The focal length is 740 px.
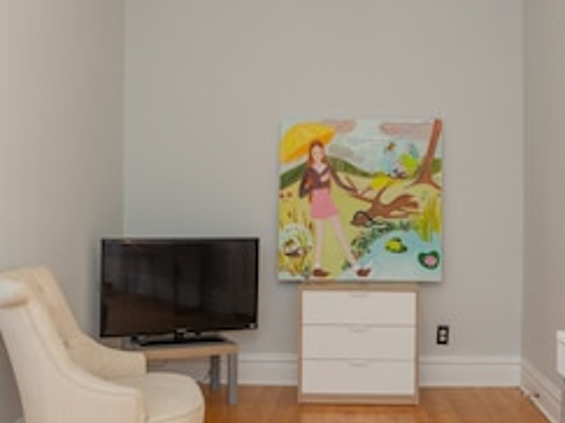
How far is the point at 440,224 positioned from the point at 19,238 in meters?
2.44

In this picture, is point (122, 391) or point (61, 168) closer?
point (122, 391)

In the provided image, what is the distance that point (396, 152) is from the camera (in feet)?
15.0

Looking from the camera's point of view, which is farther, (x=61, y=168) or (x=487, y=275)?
(x=487, y=275)

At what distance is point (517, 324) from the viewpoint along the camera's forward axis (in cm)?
462

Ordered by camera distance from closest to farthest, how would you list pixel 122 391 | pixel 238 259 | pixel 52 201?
1. pixel 122 391
2. pixel 52 201
3. pixel 238 259

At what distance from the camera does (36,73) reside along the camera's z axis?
3.48 m

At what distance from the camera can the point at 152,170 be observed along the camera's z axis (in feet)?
15.8

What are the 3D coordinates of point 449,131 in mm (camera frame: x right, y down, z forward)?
(1060, -506, 4604)

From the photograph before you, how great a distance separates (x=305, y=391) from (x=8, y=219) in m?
1.98

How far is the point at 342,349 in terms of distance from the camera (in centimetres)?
433

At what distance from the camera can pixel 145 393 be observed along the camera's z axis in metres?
2.95

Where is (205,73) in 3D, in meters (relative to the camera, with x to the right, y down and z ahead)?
(-0.48, -0.89, 4.78)

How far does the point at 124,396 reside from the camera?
8.71 ft

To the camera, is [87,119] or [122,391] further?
[87,119]

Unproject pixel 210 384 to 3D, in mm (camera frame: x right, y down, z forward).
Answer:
(-423, 1045, 4577)

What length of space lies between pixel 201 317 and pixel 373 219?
1.20 meters

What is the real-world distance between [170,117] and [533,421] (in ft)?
9.25

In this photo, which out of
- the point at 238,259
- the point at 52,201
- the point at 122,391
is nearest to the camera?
the point at 122,391

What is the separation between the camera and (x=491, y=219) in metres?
4.60

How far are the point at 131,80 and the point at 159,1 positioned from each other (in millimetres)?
535

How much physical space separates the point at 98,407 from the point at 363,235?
2.30 meters

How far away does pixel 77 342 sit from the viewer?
319 centimetres
